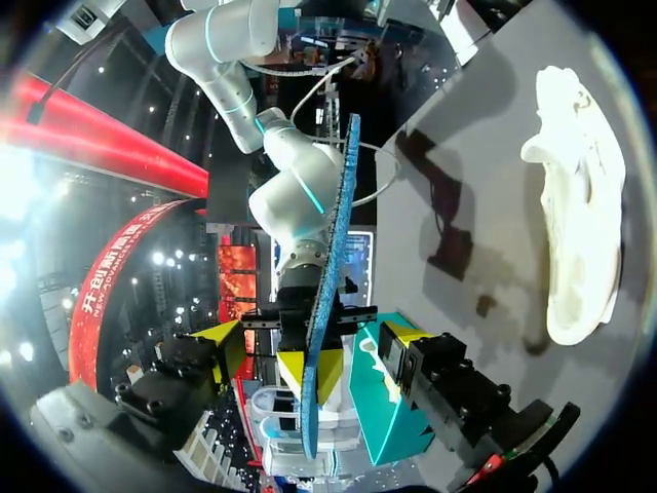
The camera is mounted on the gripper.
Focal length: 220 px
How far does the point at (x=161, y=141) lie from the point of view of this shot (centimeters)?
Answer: 357.2 cm.
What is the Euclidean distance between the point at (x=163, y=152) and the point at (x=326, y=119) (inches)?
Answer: 121.6 in.
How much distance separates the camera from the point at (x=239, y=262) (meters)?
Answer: 6.091 m.
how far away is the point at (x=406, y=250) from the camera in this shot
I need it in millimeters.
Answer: 631 mm.
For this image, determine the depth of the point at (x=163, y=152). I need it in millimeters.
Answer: 3002 mm.
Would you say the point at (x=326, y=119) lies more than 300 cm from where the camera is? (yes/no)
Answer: No.
